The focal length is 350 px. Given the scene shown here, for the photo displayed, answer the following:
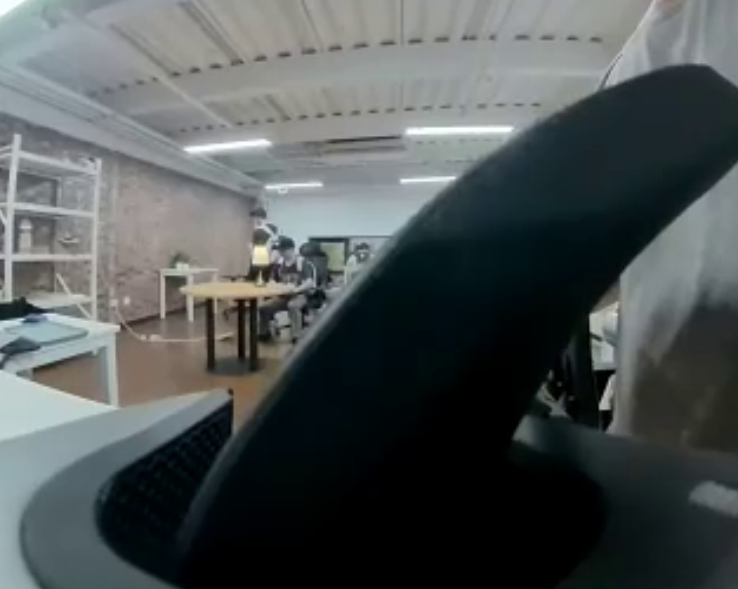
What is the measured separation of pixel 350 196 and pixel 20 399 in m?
4.480

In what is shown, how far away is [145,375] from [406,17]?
12.295 feet

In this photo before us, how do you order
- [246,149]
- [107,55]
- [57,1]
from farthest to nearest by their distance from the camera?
[246,149], [107,55], [57,1]

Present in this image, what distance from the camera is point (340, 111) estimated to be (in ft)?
14.230

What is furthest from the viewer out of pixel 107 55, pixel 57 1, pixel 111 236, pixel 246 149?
pixel 246 149

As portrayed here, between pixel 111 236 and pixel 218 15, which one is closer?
pixel 218 15

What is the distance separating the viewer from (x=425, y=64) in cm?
282.0

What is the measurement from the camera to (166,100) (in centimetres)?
305.3

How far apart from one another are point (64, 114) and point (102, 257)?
177.9cm

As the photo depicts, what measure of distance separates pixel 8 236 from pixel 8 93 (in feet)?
4.951

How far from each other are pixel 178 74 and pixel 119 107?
2.978 ft

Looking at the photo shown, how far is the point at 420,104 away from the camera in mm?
4207

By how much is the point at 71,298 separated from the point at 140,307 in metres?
1.651

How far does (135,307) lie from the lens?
4.247 metres

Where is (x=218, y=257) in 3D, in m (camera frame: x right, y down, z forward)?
(-2.487, -0.563, 5.531)

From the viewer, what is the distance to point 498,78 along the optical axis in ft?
11.421

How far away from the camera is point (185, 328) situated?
424.7 centimetres

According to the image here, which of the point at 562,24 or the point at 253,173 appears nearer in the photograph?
the point at 562,24

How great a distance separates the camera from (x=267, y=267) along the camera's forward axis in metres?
3.315

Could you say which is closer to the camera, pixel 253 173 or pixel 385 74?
pixel 385 74

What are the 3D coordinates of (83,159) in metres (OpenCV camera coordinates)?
(-3.226, -1.458, 3.054)

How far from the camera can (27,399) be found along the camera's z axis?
633mm

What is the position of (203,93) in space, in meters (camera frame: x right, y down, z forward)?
(-1.664, -2.053, 3.009)
